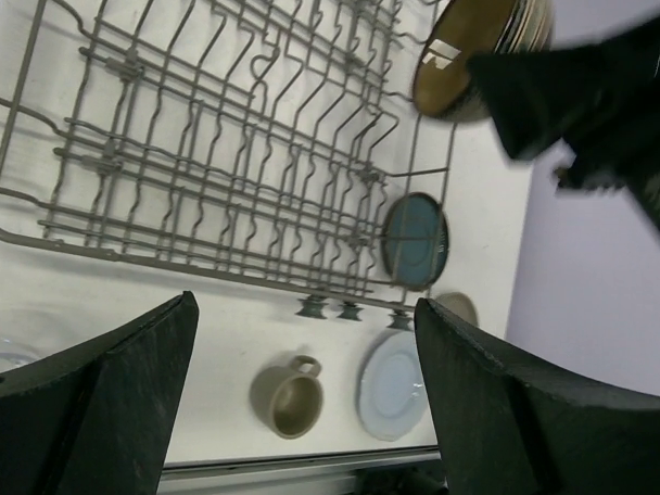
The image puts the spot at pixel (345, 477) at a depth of 54.3 centimeters.
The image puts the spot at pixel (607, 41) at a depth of 19.5 centimeters.
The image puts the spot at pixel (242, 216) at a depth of 43.2 centimeters.
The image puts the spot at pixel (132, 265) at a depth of 36.8 centimeters.
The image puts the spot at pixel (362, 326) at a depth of 55.0 centimeters.
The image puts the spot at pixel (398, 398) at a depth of 59.8 centimeters.
